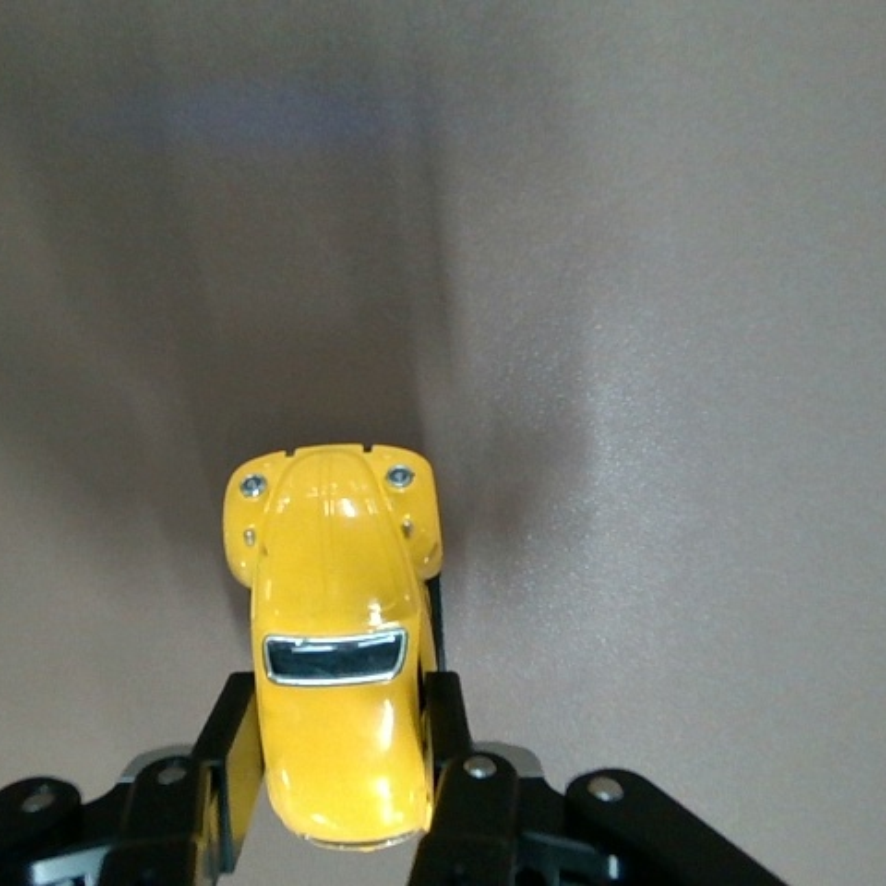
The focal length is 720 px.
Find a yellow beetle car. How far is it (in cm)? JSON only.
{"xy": [333, 526], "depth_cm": 13.9}
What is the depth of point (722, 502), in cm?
16.8
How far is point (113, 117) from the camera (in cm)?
15.3
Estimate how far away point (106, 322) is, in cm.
16.5
